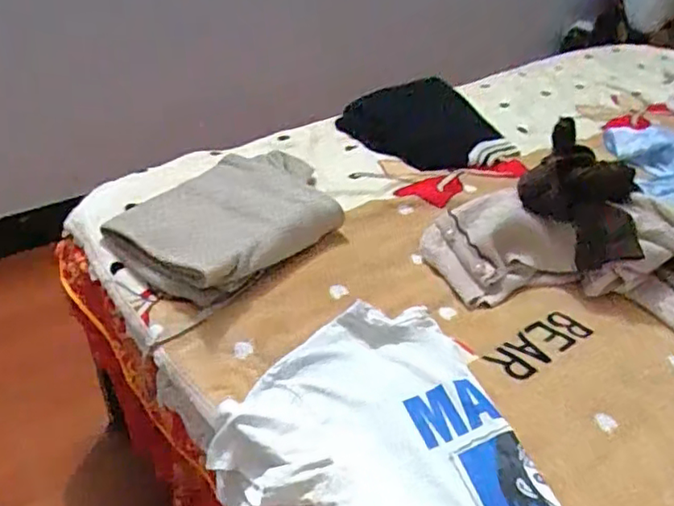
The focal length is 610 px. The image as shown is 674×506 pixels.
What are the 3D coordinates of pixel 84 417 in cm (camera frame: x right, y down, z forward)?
(-55.3, 36.1, 134.2)

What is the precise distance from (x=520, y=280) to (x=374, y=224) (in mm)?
245

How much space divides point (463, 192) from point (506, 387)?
1.400 ft

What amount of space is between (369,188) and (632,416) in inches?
22.27

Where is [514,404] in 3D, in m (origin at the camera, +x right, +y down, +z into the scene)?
(0.199, 0.170, 0.686)

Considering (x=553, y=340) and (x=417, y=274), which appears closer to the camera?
(x=553, y=340)

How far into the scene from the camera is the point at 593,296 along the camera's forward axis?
2.680 feet

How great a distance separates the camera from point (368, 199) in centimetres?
104.3

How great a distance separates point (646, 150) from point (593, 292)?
528 mm

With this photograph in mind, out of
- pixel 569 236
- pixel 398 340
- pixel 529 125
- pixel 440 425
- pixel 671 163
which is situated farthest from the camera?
pixel 529 125

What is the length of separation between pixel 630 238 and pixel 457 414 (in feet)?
1.17

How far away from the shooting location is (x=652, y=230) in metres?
0.81

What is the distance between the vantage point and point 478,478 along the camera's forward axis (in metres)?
0.59

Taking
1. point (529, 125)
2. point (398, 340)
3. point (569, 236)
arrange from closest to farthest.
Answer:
point (398, 340) < point (569, 236) < point (529, 125)

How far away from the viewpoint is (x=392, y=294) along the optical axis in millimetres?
847

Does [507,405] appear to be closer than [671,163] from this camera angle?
Yes

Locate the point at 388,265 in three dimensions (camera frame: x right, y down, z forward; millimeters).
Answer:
(75, 18, 895)

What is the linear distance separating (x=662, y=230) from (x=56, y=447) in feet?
4.17

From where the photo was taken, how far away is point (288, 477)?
0.59 metres

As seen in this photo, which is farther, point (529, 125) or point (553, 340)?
point (529, 125)

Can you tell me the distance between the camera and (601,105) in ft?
4.79

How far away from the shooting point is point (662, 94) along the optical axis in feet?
5.29

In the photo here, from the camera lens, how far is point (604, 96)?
1.51m
